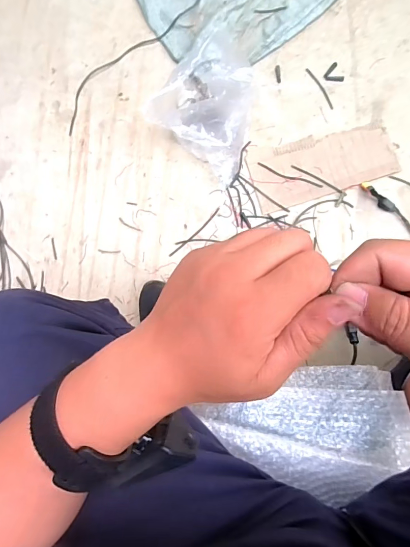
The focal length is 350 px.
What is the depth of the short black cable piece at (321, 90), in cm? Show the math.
Edge pixels: (307, 68), (333, 108)
True size ≈ 10.7 cm
Size in pixels = sqrt((333 - 307)^2 + (108 - 68)^2) = 48 px
Distance from the camera = focal length * true size / size in pixels = 350 * 10.7 / 48 = 78.0 cm
